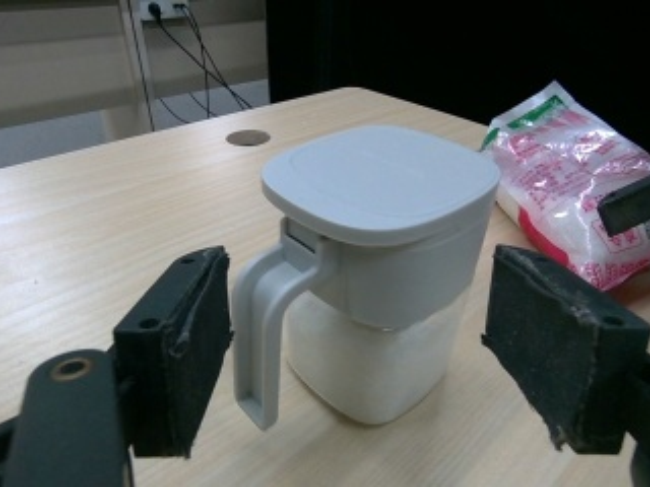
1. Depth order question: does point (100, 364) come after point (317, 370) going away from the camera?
No.
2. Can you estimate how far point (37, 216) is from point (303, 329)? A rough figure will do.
27 cm.
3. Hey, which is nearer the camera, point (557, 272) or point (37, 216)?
Point (557, 272).
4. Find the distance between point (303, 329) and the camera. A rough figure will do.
20 cm.
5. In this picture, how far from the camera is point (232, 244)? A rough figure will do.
32 cm.
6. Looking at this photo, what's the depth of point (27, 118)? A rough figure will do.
137 cm.
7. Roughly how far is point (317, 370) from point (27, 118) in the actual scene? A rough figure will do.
156 cm.
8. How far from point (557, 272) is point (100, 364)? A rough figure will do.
8 cm.
